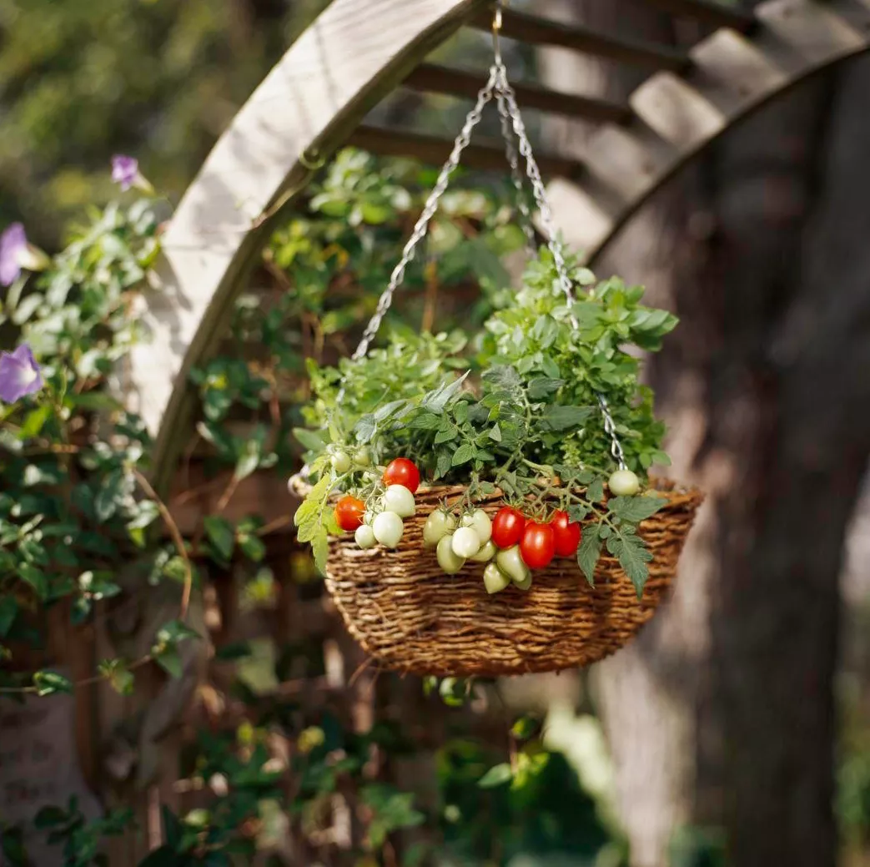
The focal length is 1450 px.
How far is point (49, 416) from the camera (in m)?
1.415
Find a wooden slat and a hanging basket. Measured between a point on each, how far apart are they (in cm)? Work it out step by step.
Wooden slat: pixel (443, 149), depth ~ 154.1 cm
Hanging basket: pixel (459, 601), depth ~ 117.3 cm
Gap across the image ~ 43.5 cm
Depth gap = 154.1 - 117.3 = 36.8 cm
Distance = sqrt(gap across the image**2 + depth gap**2) = sqrt(43.5**2 + 36.8**2) = 57.0 cm
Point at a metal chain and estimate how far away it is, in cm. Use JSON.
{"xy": [550, 234], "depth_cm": 123.9}
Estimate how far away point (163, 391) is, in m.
1.454
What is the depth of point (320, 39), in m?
1.340
